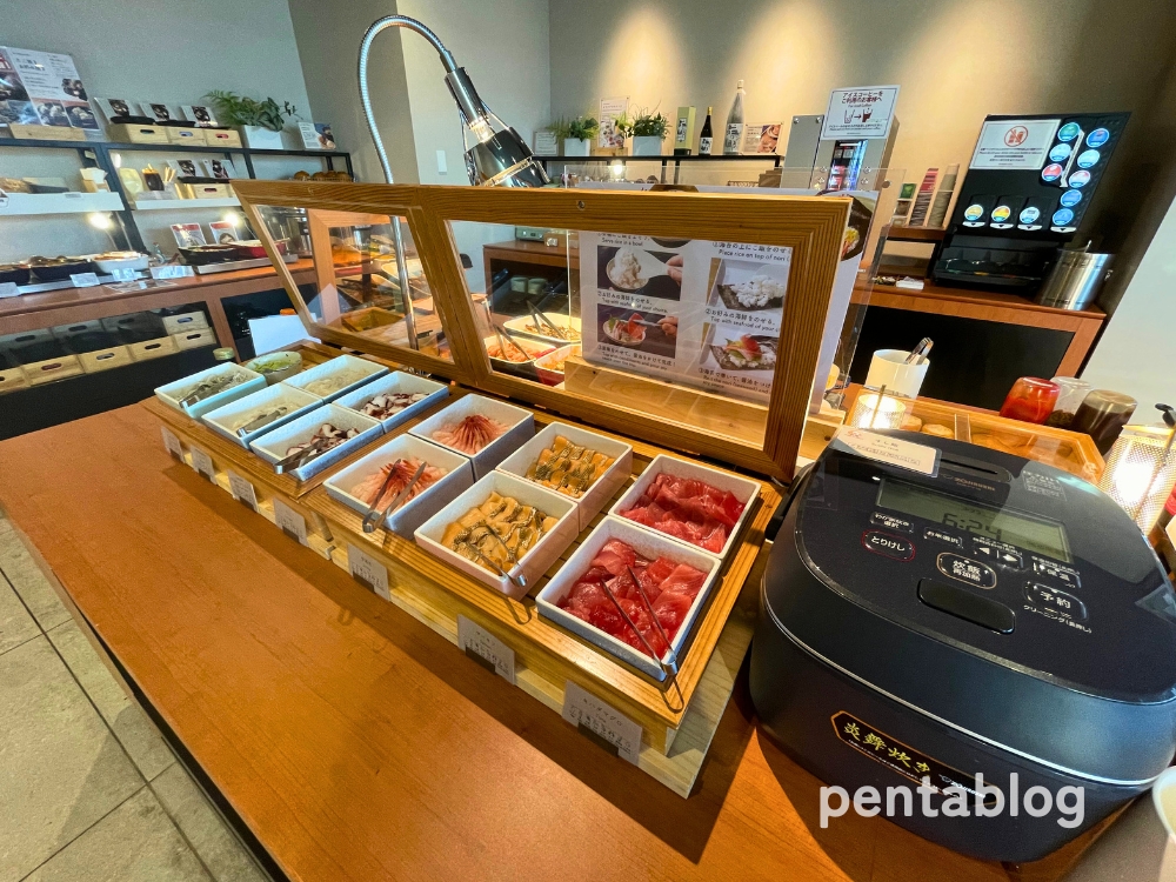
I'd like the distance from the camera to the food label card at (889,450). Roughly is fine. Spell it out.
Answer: Sixty centimetres.
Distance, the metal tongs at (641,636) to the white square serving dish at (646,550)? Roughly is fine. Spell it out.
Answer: Fifteen centimetres.
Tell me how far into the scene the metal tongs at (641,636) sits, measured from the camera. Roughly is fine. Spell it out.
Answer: Fifty-three centimetres.
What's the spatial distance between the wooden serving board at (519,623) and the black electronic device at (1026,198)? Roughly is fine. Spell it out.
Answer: Two hundred sixteen centimetres.
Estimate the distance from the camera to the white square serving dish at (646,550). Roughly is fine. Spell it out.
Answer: Sixty-seven centimetres.
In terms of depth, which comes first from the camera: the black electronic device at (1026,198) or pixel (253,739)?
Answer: Pixel (253,739).
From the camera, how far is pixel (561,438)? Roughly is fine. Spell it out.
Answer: Eighty-six centimetres.
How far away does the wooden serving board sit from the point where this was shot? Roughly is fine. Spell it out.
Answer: Sixty centimetres.
